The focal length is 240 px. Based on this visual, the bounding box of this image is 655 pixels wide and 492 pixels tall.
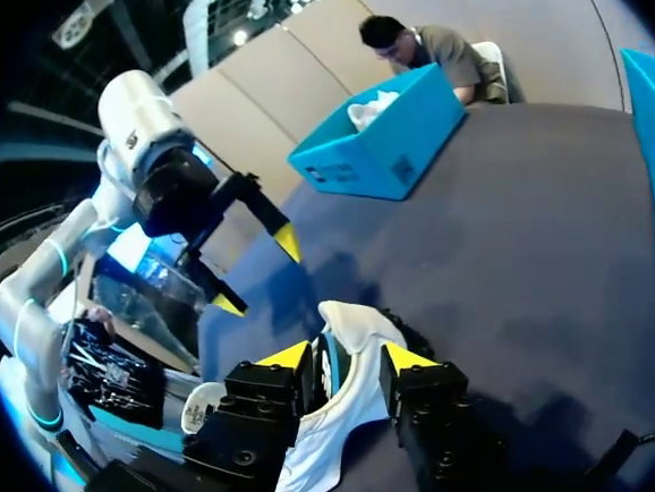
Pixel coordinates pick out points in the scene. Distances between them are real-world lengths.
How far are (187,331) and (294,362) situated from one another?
2446 mm

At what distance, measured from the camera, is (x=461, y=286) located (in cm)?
23.1

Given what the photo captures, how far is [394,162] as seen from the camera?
0.366 m

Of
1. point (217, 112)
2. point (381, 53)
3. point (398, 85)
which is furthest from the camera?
point (217, 112)

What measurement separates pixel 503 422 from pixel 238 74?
2.500m

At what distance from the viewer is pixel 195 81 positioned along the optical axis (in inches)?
56.63

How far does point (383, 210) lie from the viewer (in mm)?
420

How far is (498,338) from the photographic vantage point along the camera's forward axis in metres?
0.169

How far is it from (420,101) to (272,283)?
1.658ft

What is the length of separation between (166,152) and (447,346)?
348mm

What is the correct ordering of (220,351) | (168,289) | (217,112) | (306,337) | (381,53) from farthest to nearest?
(168,289) > (217,112) > (381,53) > (220,351) > (306,337)

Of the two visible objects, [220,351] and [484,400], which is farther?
[220,351]

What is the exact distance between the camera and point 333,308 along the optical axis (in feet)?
0.583

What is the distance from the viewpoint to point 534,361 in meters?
0.130

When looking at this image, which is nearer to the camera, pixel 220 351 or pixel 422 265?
pixel 422 265

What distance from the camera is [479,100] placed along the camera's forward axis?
757 millimetres

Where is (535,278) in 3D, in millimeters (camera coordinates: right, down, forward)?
(206, 30, 169)

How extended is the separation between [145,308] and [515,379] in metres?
2.644

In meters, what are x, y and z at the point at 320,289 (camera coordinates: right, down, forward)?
(-0.013, 0.075, 0.408)

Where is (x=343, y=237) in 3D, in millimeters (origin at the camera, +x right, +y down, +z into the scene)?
(31, -16, 456)

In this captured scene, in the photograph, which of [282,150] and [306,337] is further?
[282,150]

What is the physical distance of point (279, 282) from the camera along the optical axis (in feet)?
1.741

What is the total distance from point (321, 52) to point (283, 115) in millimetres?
815
